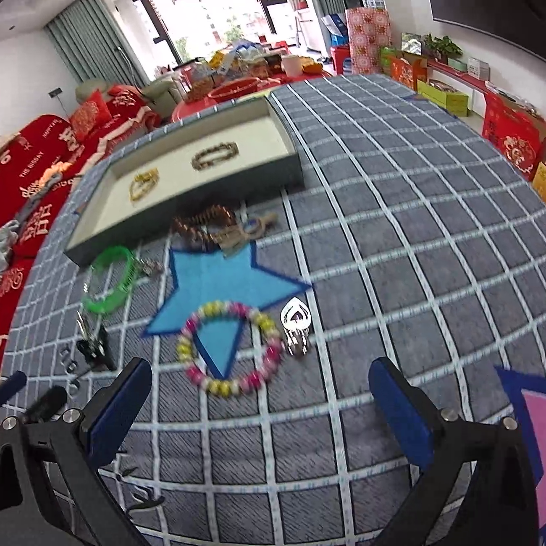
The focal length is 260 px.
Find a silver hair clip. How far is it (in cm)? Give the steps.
Position in the image: (296, 321)
Opposite edges: (283, 330), (311, 324)
Span in pixels = sqrt((311 - 283)**2 + (330 - 324)**2) = 29 px
Physical span ~ 1.7 cm
Depth = focal length * physical span / span in pixels = 260 * 1.7 / 29 = 15.2 cm
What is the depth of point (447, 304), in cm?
13.4
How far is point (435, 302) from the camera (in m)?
0.138
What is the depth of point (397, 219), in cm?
17.6
